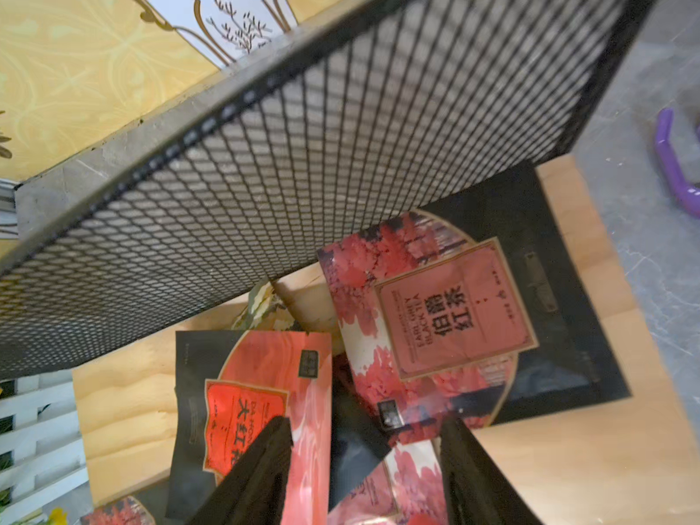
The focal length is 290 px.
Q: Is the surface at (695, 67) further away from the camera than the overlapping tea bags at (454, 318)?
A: Yes
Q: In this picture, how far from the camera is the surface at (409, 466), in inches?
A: Approximately 4.5 in
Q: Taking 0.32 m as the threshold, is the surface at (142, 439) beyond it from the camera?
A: No
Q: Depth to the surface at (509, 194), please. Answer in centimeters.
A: Approximately 11.0 cm
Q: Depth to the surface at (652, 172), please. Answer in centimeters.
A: Approximately 22.6 cm
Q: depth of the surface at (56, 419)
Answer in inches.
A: Approximately 14.8 in
